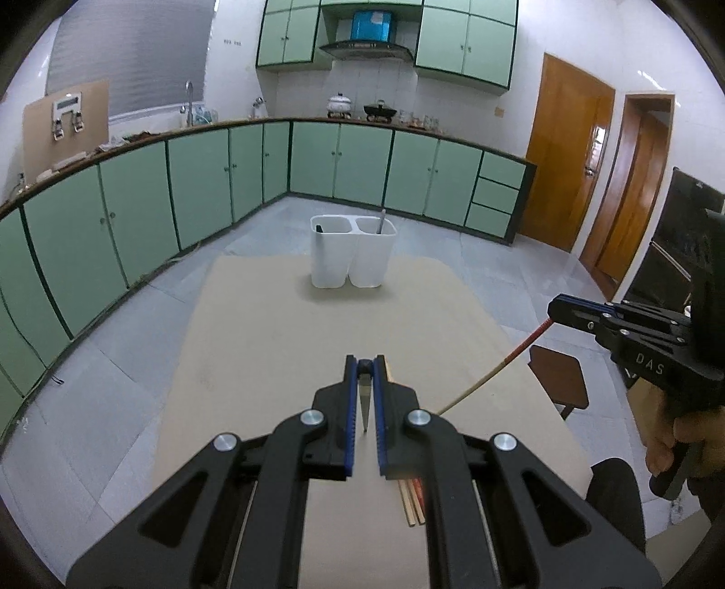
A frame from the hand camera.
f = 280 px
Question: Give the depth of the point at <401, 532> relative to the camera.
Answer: around 21.2 centimetres

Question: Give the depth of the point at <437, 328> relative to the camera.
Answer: around 48.1 centimetres

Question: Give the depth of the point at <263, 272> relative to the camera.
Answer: around 55.7 centimetres

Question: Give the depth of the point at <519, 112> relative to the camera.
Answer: around 192.1 centimetres

